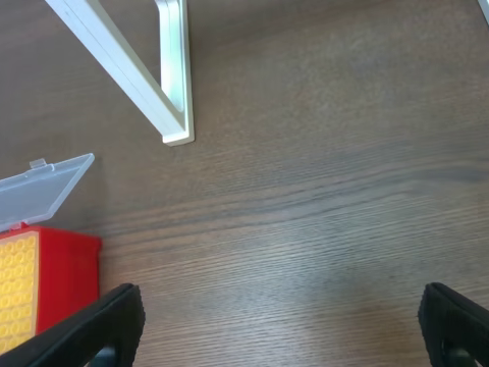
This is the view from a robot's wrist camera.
1. Is the lid positioned less than 600 mm from the arm's fingertips?
Yes.
